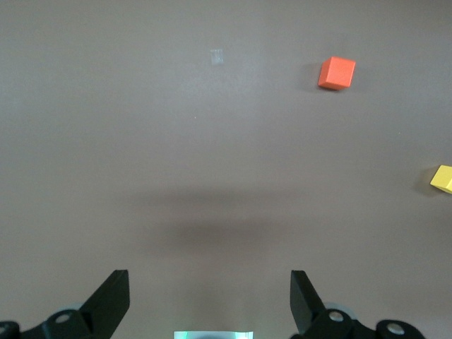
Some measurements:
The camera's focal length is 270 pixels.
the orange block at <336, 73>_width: 0.06 m
